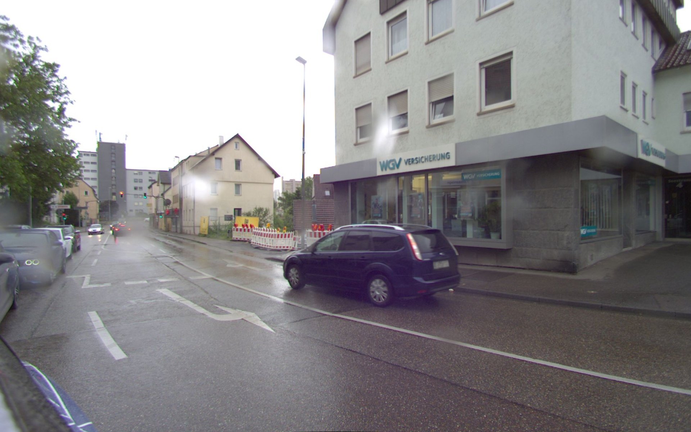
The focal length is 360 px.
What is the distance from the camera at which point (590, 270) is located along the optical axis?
883 centimetres

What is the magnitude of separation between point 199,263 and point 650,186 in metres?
39.1

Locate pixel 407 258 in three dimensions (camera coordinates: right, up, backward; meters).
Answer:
(1.17, -0.74, -6.26)

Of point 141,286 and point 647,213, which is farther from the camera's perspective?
point 647,213

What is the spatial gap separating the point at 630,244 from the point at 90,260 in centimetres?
2155

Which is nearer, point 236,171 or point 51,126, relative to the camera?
point 51,126

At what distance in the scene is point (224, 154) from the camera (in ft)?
139

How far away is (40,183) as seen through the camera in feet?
83.4

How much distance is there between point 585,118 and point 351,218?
8.69 meters

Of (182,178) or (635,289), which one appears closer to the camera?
(635,289)

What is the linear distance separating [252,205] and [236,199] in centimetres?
209

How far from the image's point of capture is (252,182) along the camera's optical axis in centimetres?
4408

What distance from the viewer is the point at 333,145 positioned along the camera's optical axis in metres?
16.1

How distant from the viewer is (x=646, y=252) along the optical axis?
10.8 m

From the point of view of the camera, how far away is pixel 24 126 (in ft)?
76.1

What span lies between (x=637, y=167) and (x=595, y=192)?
143cm

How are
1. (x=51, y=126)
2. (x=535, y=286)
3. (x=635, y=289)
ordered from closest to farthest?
(x=635, y=289)
(x=535, y=286)
(x=51, y=126)

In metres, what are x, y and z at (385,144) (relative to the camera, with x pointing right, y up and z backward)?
(1.74, 2.62, -13.70)

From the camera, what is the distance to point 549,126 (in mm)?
8607

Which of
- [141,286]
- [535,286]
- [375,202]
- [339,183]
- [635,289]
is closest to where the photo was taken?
[635,289]

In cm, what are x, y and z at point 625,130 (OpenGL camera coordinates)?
(680, 194, -856)

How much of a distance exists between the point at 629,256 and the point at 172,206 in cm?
5761

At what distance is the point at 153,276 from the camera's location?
10841 mm
